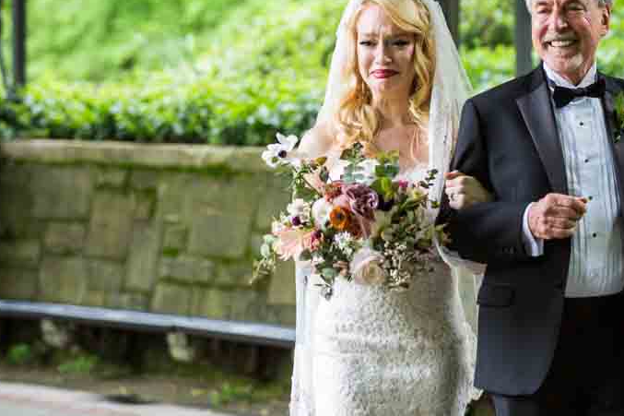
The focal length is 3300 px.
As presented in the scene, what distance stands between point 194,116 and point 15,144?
6.31 feet

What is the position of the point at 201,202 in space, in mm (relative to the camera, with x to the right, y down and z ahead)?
(-607, -30, 18118)

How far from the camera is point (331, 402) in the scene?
8.57 m

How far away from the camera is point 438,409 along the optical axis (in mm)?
8573

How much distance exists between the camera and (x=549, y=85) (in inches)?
311

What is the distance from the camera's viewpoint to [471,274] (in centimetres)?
931

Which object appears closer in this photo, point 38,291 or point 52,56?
point 38,291

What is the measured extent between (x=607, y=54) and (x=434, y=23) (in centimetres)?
1224

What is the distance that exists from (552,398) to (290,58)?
1730 centimetres

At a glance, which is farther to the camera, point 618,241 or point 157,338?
point 157,338

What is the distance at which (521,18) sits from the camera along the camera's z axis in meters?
16.9

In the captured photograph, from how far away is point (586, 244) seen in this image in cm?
773

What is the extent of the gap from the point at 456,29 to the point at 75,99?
19.8 feet

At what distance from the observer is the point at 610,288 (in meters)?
7.75

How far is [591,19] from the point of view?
7.76 metres

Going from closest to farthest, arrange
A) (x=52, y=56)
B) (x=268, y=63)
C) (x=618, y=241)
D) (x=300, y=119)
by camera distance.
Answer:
(x=618, y=241), (x=300, y=119), (x=268, y=63), (x=52, y=56)

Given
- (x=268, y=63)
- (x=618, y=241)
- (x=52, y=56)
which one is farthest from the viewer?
(x=52, y=56)

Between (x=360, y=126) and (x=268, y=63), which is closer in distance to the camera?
(x=360, y=126)

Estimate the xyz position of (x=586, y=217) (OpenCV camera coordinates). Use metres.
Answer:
(0.65, 0.02, 7.73)

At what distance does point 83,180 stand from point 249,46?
6.08 metres

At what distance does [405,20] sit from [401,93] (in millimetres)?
229

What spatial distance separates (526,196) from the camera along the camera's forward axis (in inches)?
305

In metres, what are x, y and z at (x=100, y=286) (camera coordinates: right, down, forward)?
(-1.24, 0.46, 19.28)
